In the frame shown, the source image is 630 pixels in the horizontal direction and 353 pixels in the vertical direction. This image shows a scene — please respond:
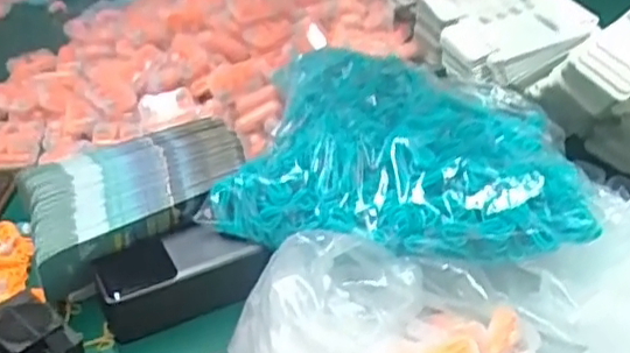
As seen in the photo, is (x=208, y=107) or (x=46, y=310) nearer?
(x=46, y=310)

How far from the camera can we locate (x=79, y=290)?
56.1 cm

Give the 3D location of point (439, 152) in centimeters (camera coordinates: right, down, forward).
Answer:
(9.6, -1.9, 55.6)

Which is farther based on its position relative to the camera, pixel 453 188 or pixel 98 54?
pixel 98 54

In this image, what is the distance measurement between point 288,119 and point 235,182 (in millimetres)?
75

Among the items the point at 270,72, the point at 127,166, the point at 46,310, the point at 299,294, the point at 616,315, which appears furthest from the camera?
the point at 270,72

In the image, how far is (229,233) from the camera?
55.2cm

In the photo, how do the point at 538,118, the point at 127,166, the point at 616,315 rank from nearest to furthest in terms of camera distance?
the point at 616,315 < the point at 127,166 < the point at 538,118

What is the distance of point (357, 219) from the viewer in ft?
1.754

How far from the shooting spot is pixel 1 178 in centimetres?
66.1

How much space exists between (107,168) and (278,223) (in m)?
0.152

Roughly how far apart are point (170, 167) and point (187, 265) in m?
0.085

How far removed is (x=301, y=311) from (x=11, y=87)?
0.481 metres

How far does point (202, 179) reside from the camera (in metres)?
0.566

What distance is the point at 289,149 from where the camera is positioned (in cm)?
55.7

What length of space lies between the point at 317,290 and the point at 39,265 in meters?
0.229

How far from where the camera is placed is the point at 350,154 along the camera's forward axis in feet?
1.830

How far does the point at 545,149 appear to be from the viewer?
1.958ft

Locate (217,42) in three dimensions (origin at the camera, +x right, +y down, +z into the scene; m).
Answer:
(-0.097, -0.134, 0.718)

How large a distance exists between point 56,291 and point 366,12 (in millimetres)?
479

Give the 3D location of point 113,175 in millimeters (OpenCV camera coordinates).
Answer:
(-162, -1, 576)

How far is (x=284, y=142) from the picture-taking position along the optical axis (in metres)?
0.567

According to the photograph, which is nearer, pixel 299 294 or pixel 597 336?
pixel 299 294
